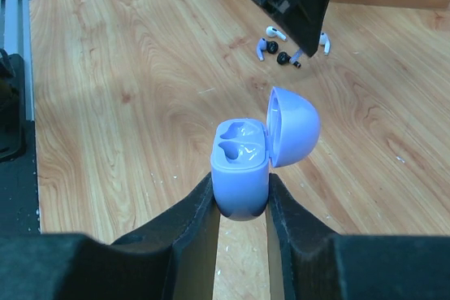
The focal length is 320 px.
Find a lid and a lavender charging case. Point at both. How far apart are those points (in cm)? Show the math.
Lid: at (293, 119), depth ≈ 10.4 cm
Lavender charging case: at (246, 145), depth ≈ 11.6 cm
Difference across the image ≈ 1.8 cm
Depth difference = 11.6 - 10.4 = 1.2 cm
Total distance = sqrt(difference across the image^2 + depth difference^2) = sqrt(1.8^2 + 1.2^2) = 2.2 cm
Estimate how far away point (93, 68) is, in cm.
44.4
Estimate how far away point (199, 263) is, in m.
0.090
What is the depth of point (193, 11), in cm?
50.2
